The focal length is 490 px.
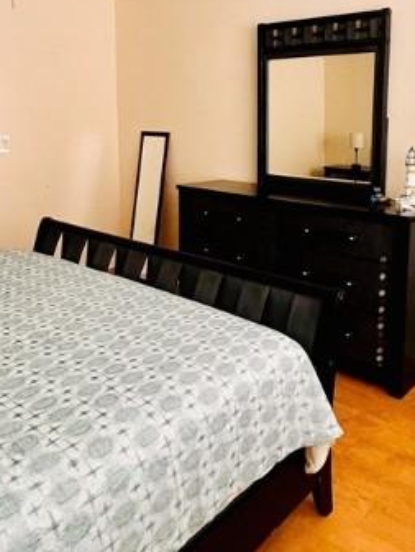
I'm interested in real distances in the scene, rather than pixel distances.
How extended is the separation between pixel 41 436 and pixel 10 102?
10.5ft

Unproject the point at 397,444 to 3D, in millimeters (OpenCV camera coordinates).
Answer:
(819, 684, 2126)

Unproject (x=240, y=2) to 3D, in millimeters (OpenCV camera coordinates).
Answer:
(219, -1857, 3065)

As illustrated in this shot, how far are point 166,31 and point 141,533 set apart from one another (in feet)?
11.4

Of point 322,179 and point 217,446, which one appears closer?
point 217,446

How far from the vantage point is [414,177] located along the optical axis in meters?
2.33

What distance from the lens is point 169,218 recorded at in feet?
13.5

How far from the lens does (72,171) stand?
4.27 meters

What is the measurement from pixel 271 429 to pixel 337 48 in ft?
6.91

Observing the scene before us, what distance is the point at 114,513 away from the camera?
1.14m

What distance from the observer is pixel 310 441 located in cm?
160

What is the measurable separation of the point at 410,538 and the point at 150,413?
1061 mm

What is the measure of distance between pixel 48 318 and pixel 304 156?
173 cm

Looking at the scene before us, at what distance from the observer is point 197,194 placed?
3.08 meters

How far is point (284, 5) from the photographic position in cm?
280

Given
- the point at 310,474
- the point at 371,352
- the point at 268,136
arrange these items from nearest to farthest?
the point at 310,474
the point at 371,352
the point at 268,136

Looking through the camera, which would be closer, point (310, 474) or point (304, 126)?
point (310, 474)

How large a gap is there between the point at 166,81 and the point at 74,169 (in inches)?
42.9

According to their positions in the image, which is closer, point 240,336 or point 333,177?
point 240,336

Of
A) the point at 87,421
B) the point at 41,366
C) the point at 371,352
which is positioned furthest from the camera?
the point at 371,352

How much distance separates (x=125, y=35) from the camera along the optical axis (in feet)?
13.2

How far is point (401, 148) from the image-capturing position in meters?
2.50

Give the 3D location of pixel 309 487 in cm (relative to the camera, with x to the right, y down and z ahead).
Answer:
(36, 68, 177)
